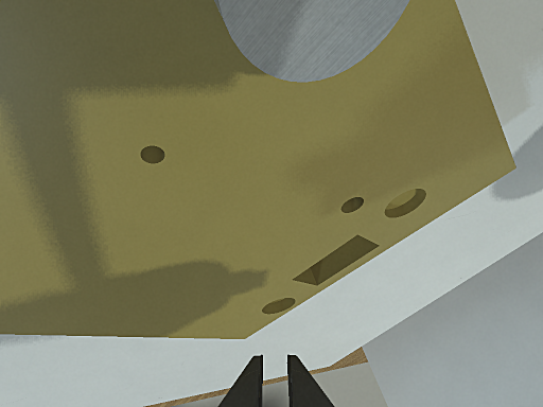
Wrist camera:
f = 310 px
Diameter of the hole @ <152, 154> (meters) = 0.007
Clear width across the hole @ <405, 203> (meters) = 0.022
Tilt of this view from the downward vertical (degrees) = 52
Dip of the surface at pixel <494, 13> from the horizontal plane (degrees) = 0
